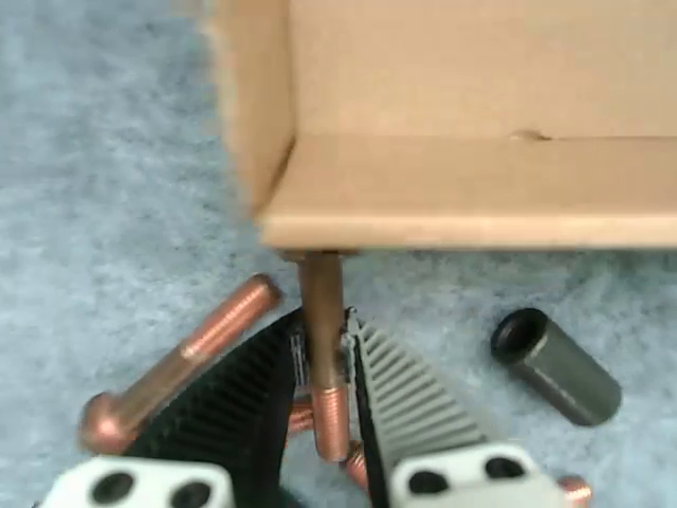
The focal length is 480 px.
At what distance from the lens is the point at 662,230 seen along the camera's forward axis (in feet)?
0.221

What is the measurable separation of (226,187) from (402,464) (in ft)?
0.251

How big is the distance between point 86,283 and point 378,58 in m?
0.097

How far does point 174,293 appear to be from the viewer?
133 mm

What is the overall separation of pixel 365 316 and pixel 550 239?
0.073 meters

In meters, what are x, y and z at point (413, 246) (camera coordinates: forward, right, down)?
(0.070, 0.011, -0.001)

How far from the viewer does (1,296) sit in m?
0.135

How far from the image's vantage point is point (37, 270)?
131 mm

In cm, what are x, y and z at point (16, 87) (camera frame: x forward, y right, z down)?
(11.1, -7.5, -3.9)

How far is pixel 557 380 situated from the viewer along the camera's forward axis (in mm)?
125

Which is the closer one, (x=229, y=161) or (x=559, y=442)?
(x=229, y=161)

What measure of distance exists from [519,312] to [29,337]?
14.1cm

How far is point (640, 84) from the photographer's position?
0.105 m

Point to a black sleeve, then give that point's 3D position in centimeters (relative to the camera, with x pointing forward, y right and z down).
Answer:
(554, 365), at (12.3, 5.5, 2.9)

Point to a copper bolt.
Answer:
[322, 279]

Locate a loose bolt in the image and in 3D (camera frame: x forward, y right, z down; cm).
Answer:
[181, 359], at (13.4, -4.4, 3.0)

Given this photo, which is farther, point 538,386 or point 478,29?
point 538,386

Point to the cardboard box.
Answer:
(475, 201)

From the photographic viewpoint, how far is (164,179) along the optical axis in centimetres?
11.9

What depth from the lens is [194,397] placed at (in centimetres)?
9.6
